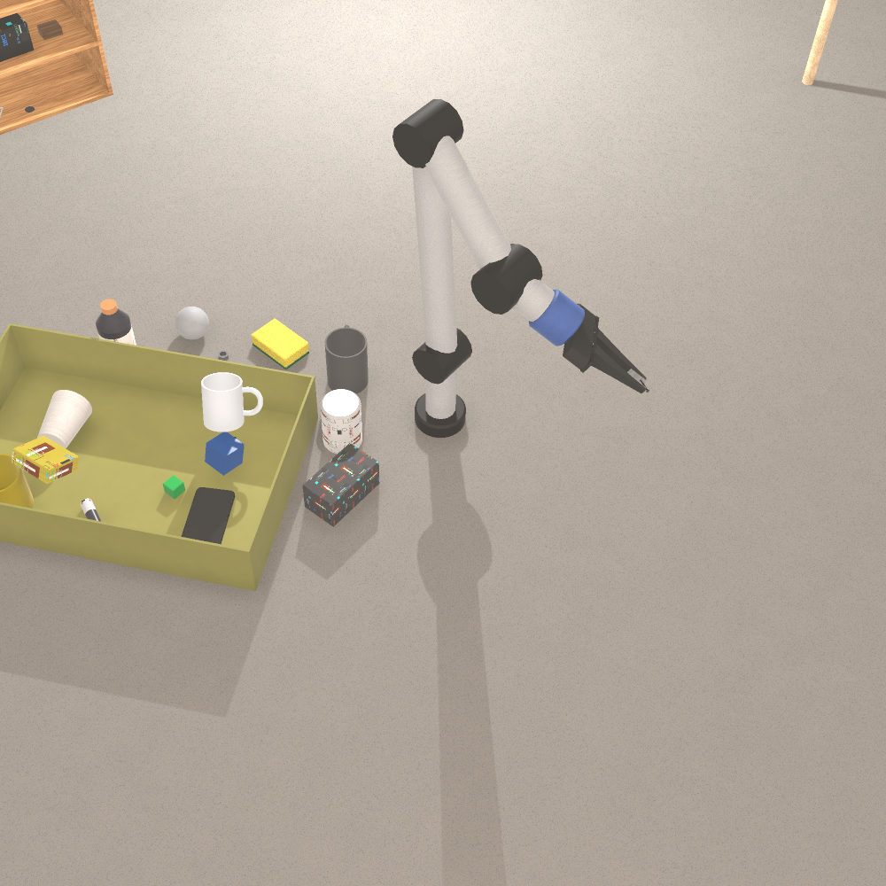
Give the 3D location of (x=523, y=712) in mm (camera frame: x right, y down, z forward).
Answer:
(129, 435, 1965)

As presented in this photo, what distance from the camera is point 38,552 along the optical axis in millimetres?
2136

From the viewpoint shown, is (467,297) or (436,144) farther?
(467,297)

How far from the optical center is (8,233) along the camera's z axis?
265.5cm

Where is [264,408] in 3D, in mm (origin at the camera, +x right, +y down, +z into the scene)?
(-344, -66, 2350)

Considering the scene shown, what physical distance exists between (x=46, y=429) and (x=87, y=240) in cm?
59.5

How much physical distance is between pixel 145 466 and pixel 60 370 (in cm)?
30.3

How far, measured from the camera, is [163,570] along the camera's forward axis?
2.107 m

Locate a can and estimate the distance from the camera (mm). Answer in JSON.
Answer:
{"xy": [341, 420], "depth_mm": 2207}

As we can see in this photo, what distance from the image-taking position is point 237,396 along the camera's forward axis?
7.207 feet

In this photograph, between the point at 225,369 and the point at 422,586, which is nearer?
the point at 422,586

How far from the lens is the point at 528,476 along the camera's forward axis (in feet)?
7.444

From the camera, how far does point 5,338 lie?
230.5 centimetres

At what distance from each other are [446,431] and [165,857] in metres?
0.910

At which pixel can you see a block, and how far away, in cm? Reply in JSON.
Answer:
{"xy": [174, 486], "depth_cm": 219.6}

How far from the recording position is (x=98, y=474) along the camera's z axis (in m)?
2.243

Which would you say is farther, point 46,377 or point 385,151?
point 385,151

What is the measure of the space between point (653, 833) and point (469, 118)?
5.867 ft

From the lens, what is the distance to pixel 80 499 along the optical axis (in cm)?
220.6
